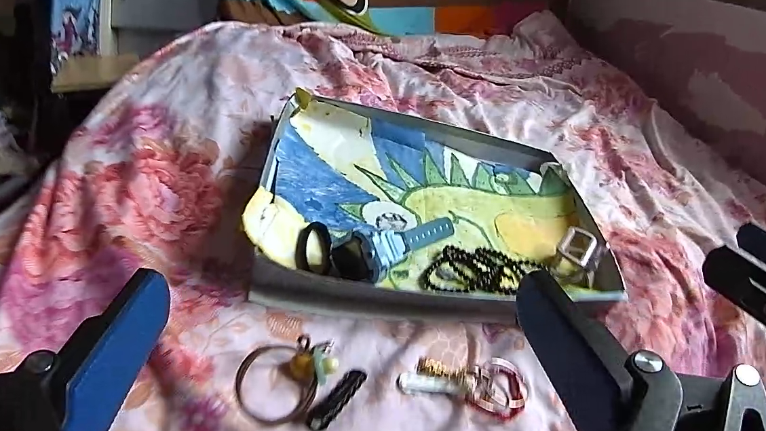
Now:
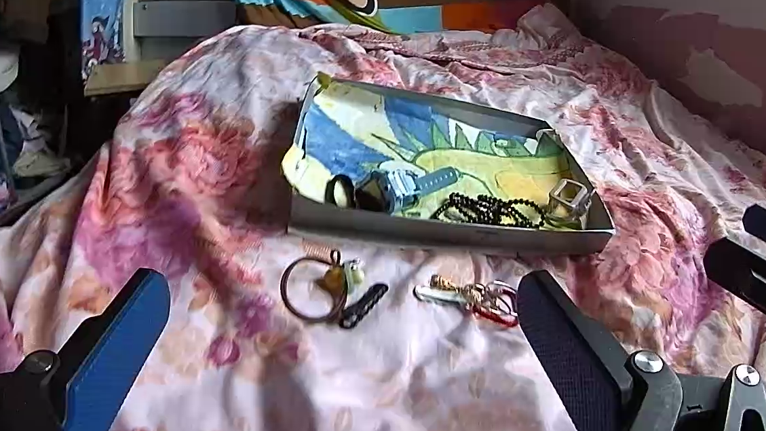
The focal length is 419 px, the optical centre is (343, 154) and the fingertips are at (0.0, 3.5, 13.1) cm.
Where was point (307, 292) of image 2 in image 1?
[268, 382]
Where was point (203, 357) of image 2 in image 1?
out of view
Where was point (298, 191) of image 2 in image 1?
[261, 251]
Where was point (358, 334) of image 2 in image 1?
out of view
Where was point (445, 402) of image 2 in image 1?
out of view
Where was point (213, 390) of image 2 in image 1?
out of view
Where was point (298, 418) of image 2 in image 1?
out of view
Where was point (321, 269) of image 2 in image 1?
[287, 353]
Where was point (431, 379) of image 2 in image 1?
out of view
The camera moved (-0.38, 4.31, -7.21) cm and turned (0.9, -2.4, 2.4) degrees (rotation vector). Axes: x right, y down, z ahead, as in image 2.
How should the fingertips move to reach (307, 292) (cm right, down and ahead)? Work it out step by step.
Same point in image 1: (268, 382)
Lens distortion: too large to triangulate
Depth by eye ≈ 29.8 cm
Right of the camera ≈ -2.7 cm
Down from the camera ≈ 10.2 cm
From the fingertips = (right, down, depth) - fingertips = (-2.7, 10.2, 29.8) - (0.0, 3.5, 13.1) = (-2.7, 6.7, 16.7) cm
Between the fingers? no
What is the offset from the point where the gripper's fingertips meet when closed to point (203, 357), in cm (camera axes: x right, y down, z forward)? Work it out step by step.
Same point in image 1: out of view, so can't triangulate
Depth by eye ≈ 22.9 cm
Right of the camera ≈ -8.8 cm
Down from the camera ≈ 12.7 cm
From the fingertips = (right, down, depth) - fingertips = (-8.8, 12.7, 22.9) - (0.0, 3.5, 13.1) = (-8.8, 9.2, 9.8) cm
Between the fingers? no
